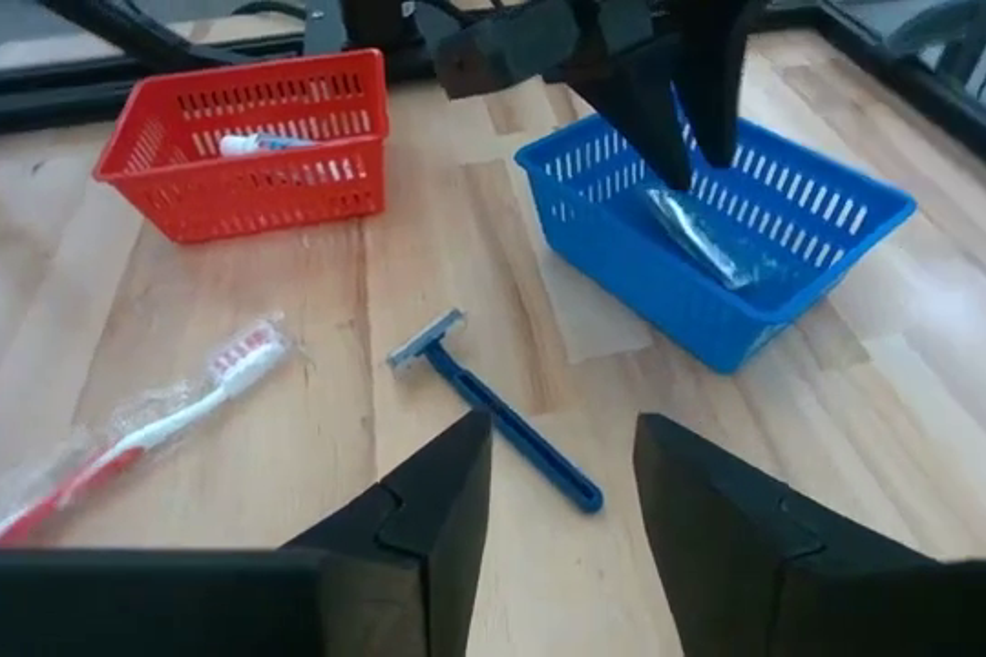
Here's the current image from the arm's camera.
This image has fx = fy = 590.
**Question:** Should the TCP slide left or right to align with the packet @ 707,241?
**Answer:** Right.

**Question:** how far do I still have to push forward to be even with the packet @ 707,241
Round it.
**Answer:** 22 cm.

